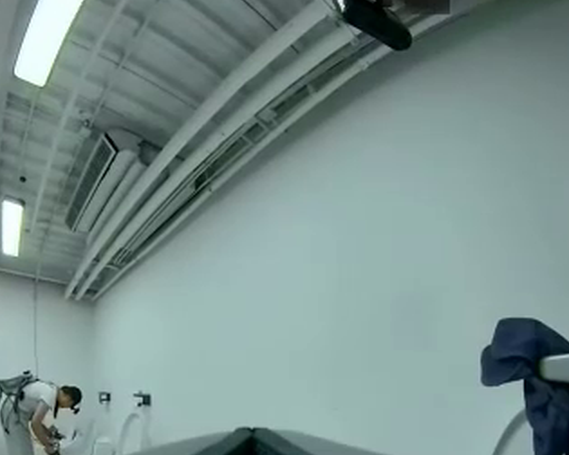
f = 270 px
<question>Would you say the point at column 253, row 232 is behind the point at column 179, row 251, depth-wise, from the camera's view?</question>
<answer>No.</answer>
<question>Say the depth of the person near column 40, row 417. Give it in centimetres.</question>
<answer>142</answer>
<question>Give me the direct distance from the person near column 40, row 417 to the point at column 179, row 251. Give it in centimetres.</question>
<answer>201</answer>
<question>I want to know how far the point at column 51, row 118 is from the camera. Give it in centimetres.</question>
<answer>147</answer>
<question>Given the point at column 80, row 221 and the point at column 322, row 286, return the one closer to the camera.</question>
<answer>point at column 322, row 286</answer>
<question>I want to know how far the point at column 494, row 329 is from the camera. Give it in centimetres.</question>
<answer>70</answer>
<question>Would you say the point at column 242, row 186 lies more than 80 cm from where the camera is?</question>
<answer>Yes.</answer>
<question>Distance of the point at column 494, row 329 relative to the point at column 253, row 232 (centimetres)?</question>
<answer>121</answer>
